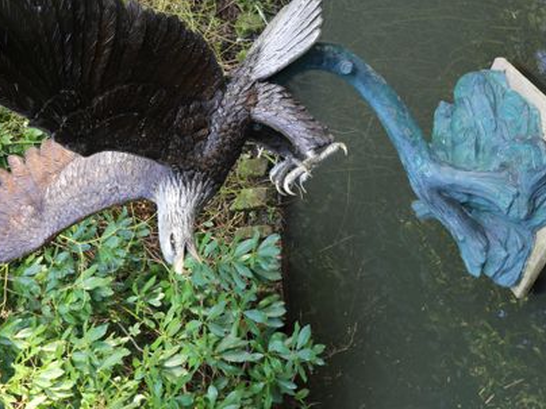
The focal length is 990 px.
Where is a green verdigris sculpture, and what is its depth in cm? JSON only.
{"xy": [466, 162], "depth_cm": 240.3}
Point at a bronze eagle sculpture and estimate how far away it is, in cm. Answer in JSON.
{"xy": [93, 101], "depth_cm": 186.1}
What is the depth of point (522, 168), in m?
2.253
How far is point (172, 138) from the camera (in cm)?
208.3
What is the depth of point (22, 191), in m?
2.443
